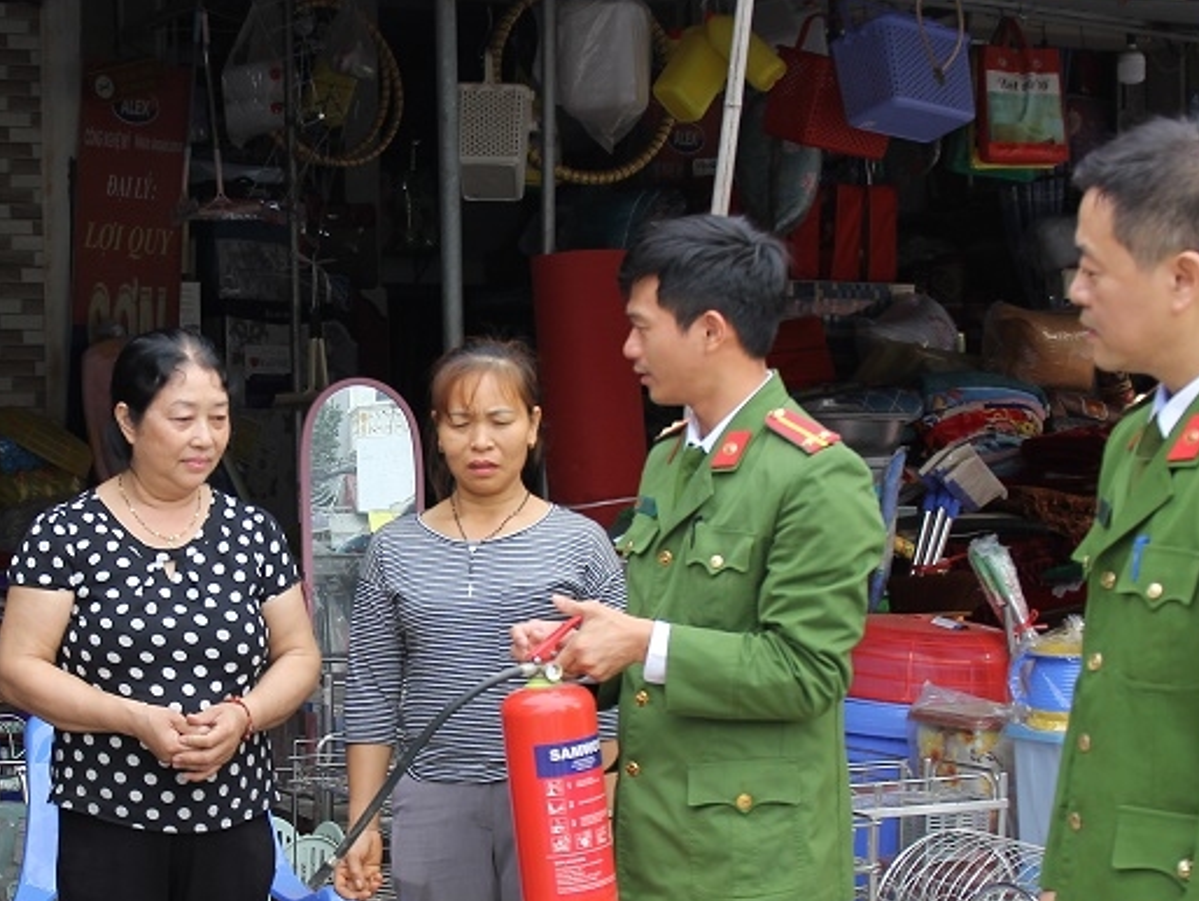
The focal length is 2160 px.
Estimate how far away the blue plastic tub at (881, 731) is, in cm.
536.3
